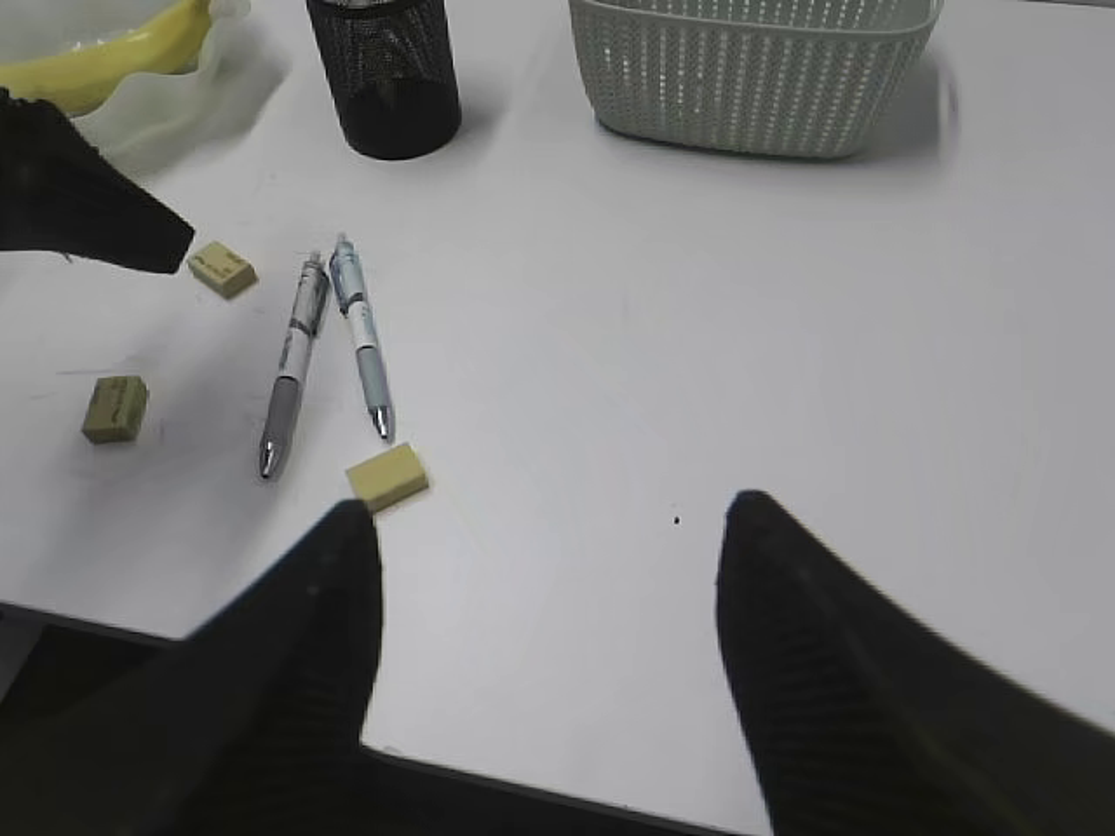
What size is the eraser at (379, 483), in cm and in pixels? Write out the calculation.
Actual size ≈ 2.9 cm
Edge pixels: (355, 495), (420, 464)
Size in pixels = √((420 − 355)² + (495 − 464)²) = 72 px
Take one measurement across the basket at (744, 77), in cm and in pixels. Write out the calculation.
Actual size ≈ 16.9 cm
Edge pixels: (582, 79), (901, 79)
Size in pixels = 901 − 582 = 319 px
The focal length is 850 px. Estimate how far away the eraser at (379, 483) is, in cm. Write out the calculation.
Distance from the camera = focal length × actual size / size in pixels = 850 × 2.9 / 72 = 34.2 cm
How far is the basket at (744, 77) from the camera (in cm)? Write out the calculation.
Distance from the camera = focal length × actual size / size in pixels = 850 × 16.9 / 319 = 45.0 cm
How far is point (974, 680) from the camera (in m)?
0.076
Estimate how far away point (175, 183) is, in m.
0.499
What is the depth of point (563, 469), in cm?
37.2
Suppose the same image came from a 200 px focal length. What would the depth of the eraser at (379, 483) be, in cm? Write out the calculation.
Distance from the camera = focal length × actual size / size in pixels = 200 × 2.9 / 72 = 8.1 cm
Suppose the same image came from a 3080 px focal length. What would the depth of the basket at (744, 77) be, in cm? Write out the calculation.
Distance from the camera = focal length × actual size / size in pixels = 3080 × 16.9 / 319 = 163.2 cm
